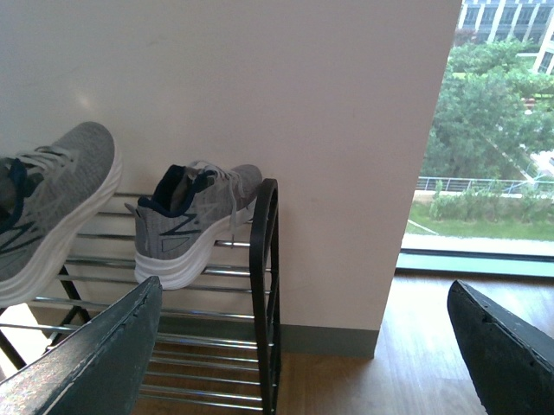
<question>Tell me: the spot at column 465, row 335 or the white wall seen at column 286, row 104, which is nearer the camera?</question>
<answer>the spot at column 465, row 335</answer>
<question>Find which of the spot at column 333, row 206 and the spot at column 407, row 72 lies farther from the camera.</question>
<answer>the spot at column 333, row 206</answer>
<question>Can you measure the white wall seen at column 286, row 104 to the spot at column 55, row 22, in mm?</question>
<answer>approx. 355 mm</answer>
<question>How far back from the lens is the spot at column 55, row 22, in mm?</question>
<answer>approx. 496 mm</answer>
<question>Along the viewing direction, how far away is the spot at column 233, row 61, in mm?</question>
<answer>approx. 500 mm</answer>
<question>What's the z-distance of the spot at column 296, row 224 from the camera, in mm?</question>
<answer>approx. 638 mm</answer>
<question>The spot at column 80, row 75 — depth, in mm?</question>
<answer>approx. 535 mm</answer>
